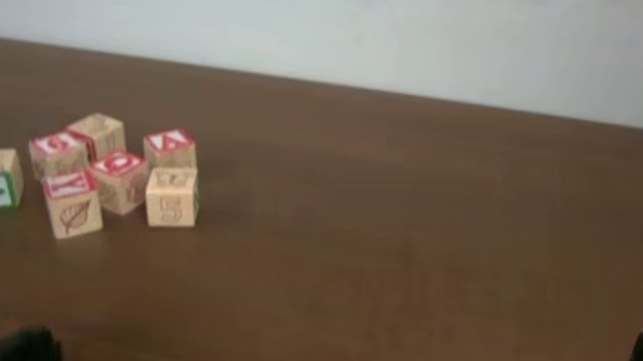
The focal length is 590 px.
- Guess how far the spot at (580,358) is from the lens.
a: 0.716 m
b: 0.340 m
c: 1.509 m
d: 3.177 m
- b
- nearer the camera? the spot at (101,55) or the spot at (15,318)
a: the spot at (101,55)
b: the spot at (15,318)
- b
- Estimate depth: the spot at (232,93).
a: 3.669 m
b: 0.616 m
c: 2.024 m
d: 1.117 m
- b
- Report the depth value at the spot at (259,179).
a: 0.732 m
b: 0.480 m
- b
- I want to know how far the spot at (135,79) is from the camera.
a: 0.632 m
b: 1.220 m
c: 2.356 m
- a
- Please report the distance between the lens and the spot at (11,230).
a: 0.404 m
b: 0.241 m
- a
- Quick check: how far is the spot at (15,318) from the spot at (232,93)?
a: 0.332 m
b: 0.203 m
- a
